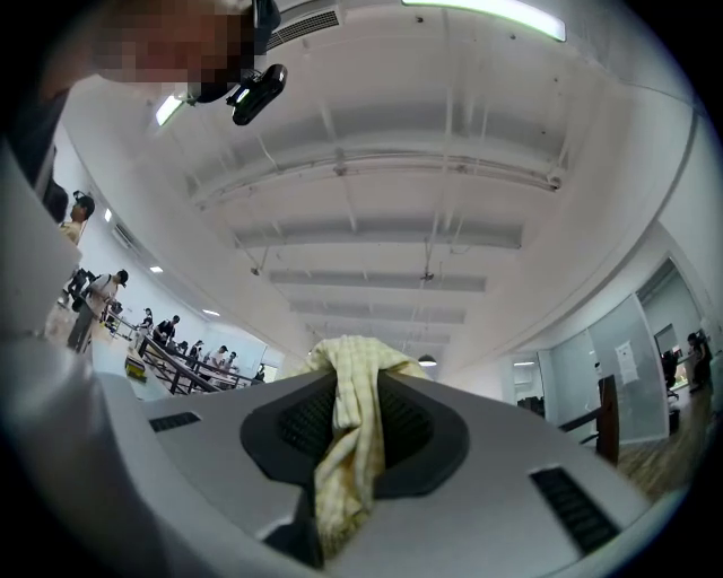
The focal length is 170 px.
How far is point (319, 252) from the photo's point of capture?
3526mm

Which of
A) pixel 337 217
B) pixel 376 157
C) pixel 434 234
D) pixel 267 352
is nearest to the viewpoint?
pixel 376 157

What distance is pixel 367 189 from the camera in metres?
2.198

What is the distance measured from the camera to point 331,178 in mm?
2104

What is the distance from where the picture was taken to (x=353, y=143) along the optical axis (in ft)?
5.154

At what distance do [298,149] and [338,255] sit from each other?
214.9cm

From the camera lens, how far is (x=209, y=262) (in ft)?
9.645

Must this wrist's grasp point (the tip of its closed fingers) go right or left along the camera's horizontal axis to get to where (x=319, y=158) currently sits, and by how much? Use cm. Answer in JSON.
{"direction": "left", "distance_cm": 50.9}

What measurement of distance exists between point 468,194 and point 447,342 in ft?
17.578

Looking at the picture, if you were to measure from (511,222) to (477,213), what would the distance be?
2.123 feet

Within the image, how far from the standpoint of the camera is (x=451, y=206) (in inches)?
83.24

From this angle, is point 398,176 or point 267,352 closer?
point 398,176

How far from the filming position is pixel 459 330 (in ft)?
16.113

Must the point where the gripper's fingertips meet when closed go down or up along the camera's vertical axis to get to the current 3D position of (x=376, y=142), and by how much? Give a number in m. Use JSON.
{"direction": "up", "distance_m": 1.616}

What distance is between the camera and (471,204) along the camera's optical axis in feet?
6.759

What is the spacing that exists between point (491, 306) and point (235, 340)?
8775mm

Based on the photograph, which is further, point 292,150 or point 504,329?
point 504,329

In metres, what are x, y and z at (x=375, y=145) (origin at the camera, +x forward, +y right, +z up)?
(1.551, 0.150, 1.550)

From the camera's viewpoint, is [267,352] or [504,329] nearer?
[504,329]

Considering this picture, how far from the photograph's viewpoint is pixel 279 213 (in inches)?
106.04

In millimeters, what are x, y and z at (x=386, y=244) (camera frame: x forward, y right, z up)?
(2818, 423, 709)

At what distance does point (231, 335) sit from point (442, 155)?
867.3 centimetres

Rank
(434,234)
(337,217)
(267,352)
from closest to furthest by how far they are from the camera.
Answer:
1. (434,234)
2. (337,217)
3. (267,352)

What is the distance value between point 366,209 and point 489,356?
401.3 cm

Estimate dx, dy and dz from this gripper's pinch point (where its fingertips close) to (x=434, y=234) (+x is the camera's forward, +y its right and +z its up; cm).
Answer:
(188.3, 91.3, 70.5)

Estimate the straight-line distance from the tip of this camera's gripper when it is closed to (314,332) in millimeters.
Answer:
7226

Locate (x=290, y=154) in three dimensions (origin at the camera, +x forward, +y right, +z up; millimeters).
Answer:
(1707, -878, 1637)
